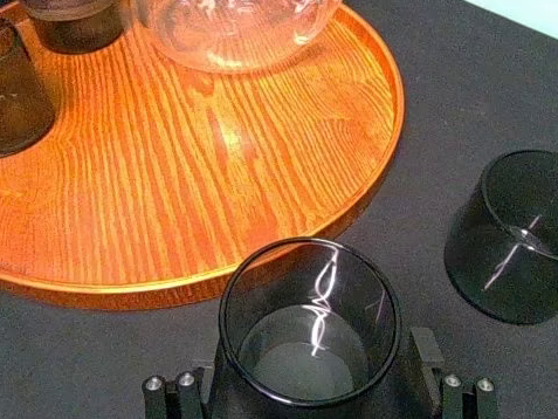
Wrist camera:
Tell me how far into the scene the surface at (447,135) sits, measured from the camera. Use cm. 30.4 cm from the camera.
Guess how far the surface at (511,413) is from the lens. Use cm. 19.5 cm.
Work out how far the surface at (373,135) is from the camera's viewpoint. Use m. 0.299 m, roughly.
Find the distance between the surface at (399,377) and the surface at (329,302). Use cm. roughly 4.5 cm
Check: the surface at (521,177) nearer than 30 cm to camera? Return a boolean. true
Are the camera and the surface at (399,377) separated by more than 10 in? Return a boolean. false
